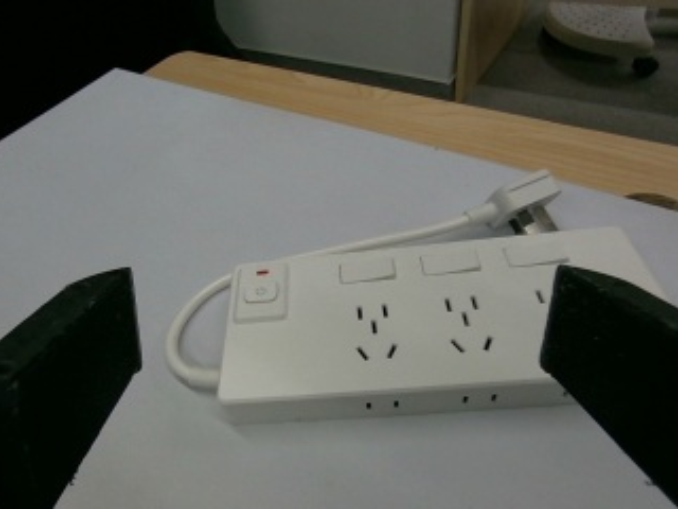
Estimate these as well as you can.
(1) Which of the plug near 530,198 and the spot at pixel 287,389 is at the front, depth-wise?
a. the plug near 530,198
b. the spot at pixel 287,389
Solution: b. the spot at pixel 287,389
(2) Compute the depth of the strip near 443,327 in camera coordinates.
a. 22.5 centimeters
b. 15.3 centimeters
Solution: a. 22.5 centimeters
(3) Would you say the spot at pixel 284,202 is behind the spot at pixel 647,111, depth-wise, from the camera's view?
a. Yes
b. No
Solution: b. No
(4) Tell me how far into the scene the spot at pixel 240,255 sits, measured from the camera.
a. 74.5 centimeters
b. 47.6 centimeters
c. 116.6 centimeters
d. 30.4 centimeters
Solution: d. 30.4 centimeters
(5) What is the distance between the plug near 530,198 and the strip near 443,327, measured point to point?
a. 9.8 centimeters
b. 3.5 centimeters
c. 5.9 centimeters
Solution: a. 9.8 centimeters
